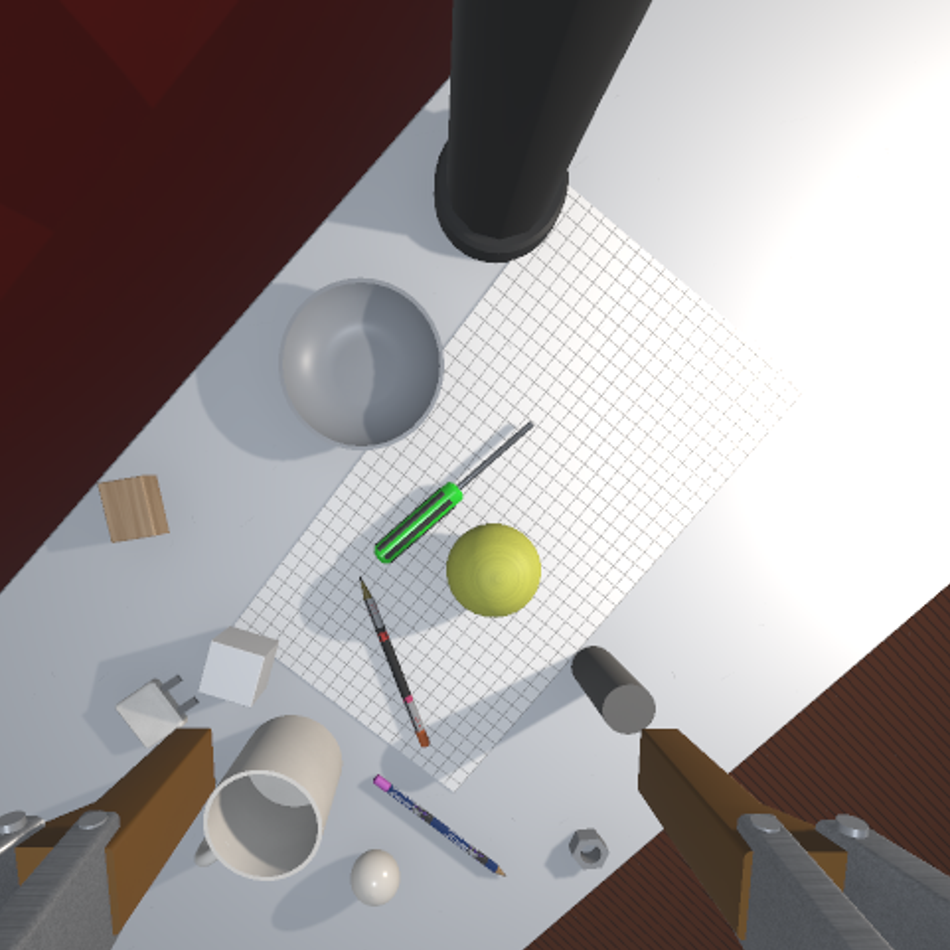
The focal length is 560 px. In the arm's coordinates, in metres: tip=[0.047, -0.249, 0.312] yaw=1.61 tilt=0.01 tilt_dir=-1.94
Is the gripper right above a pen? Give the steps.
Pen: pixel (394, 666)
Going straight down, the gripper lands at: (428, 569)
Gap right in the image: about -0.028 m
Gap up in the image: about -0.075 m
Image right, in the arm's axes = (cos(yaw), sin(yaw)) = (cos(1.61), sin(1.61)) = (-0.039, 0.999)
Image up, in the arm's axes = (-sin(yaw), cos(yaw)) = (-0.999, -0.039)
Move = gap right * image right + gap up * image up = -0.028 * (-0.039, 0.999) + (-0.075) * (-0.999, -0.039) = (0.076, -0.025) m
Goal = tip + move = (0.047, -0.249) + (0.076, -0.025) = (0.123, -0.274) m
Length of the move = sqrt(0.076^2 + (-0.025)^2) = 0.080 m
Lined up (within 0.02 m)? 0.080 >= 0.02, so no
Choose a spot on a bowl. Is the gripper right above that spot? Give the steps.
Bowl: pixel (360, 364)
Going straight down, the gripper lands at: (428, 569)
Gap right in the image: about -0.049 m
Gap up in the image: about 0.152 m
Image right, in the arm's axes = (cos(yaw), sin(yaw)) = (cos(1.61), sin(1.61)) = (-0.039, 0.999)
Image up, in the arm's axes = (-sin(yaw), cos(yaw)) = (-0.999, -0.039)
Move = gap right * image right + gap up * image up = -0.049 * (-0.039, 0.999) + 0.152 * (-0.999, -0.039) = (-0.150, -0.055) m
Goal = tip + move = (0.047, -0.249) + (-0.150, -0.055) = (-0.103, -0.304) m
Length of the move = sqrt((-0.150)^2 + (-0.055)^2) = 0.160 m
Lined up (within 0.02 m)? 0.160 >= 0.02, so no
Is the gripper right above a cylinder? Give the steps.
Cylinder: pixel (613, 690)
Going straight down, the gripper lands at: (428, 569)
Gap right in the image: about 0.118 m
Gap up in the image: about -0.066 m
Image right, in the arm's axes = (cos(yaw), sin(yaw)) = (cos(1.61), sin(1.61)) = (-0.039, 0.999)
Image up, in the arm's axes = (-sin(yaw), cos(yaw)) = (-0.999, -0.039)
Move = gap right * image right + gap up * image up = 0.118 * (-0.039, 0.999) + (-0.066) * (-0.999, -0.039) = (0.061, 0.120) m
Goal = tip + move = (0.047, -0.249) + (0.061, 0.120) = (0.108, -0.129) m
Length of the move = sqrt(0.061^2 + 0.120^2) = 0.135 m
Lined up (within 0.02 m)? 0.135 >= 0.02, so no
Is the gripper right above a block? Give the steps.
Block: pixel (237, 666)
Going straight down, the gripper lands at: (428, 569)
Gap right in the image: about -0.139 m
Gap up in the image: about -0.064 m
Image right, in the arm's axes = (cos(yaw), sin(yaw)) = (cos(1.61), sin(1.61)) = (-0.039, 0.999)
Image up, in the arm's axes = (-sin(yaw), cos(yaw)) = (-0.999, -0.039)
Move = gap right * image right + gap up * image up = -0.139 * (-0.039, 0.999) + (-0.064) * (-0.999, -0.039) = (0.069, -0.136) m
Goal = tip + move = (0.047, -0.249) + (0.069, -0.136) = (0.116, -0.385) m
Length of the move = sqrt(0.069^2 + (-0.136)^2) = 0.153 m
Lined up (within 0.02 m)? 0.153 >= 0.02, so no
